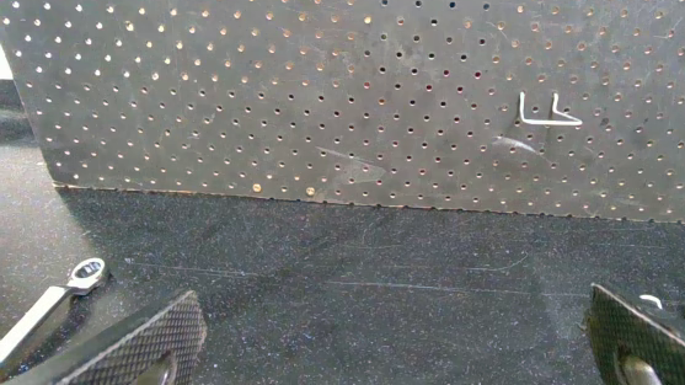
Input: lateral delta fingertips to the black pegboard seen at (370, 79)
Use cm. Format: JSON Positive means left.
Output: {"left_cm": 2.8}
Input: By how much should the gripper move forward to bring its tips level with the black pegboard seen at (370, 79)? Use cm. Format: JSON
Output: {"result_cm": 25.3}
